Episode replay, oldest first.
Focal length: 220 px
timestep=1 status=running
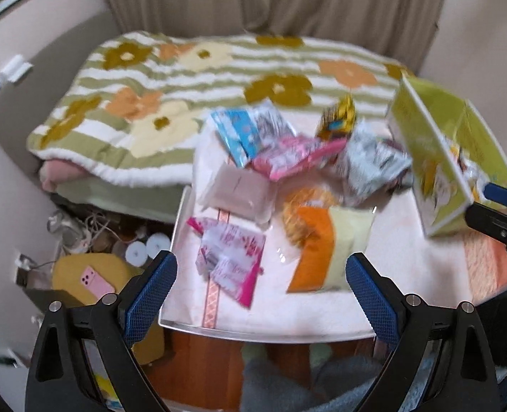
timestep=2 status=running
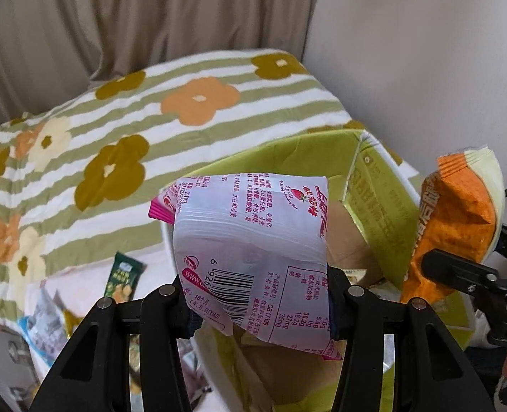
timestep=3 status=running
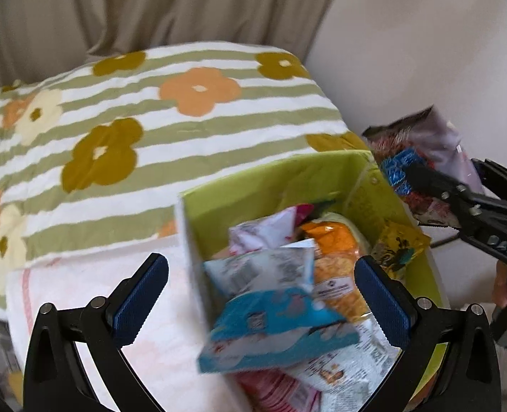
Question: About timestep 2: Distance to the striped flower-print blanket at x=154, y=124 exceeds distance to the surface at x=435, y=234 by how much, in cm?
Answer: 56.4 centimeters.

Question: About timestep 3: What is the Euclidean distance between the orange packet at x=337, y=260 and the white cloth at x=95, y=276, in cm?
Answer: 34.1 centimeters.

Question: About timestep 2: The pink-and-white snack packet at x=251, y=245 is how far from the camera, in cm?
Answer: 7.2 centimeters.

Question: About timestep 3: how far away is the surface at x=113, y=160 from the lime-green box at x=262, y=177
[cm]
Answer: 50.7 centimeters.

